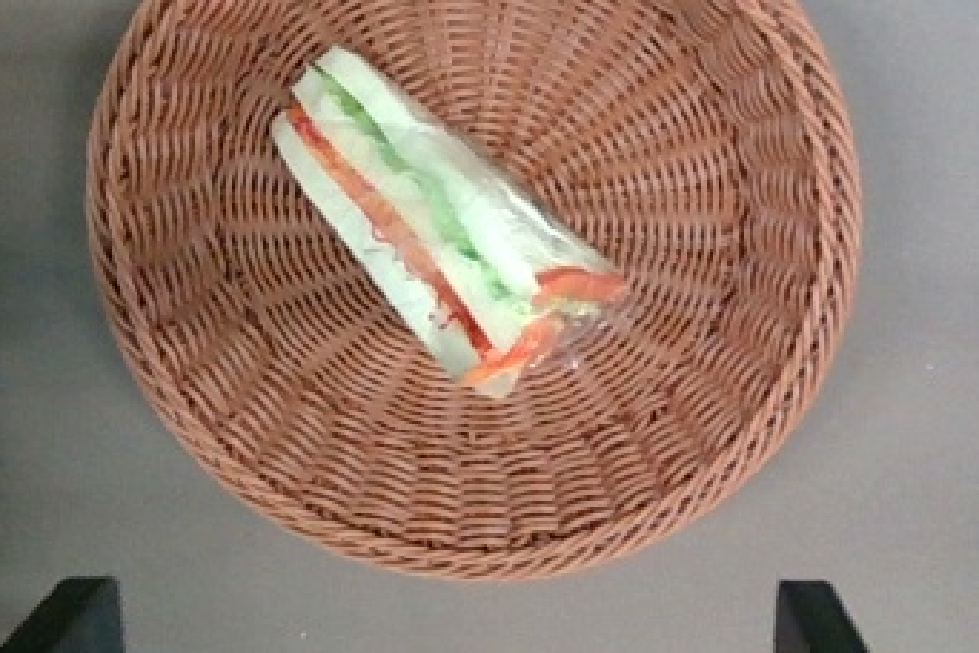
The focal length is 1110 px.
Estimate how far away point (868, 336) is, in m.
0.480
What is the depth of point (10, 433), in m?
0.511
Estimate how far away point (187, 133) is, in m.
0.445
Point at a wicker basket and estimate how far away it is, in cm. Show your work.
Location: (562, 4)
Endpoints: (90, 204), (857, 204)
Span in pixels = 857 - 90 = 767 px
True span: about 29.0 cm
Depth = focal length * true span / span in pixels = 1110 * 29.0 / 767 = 42.0 cm
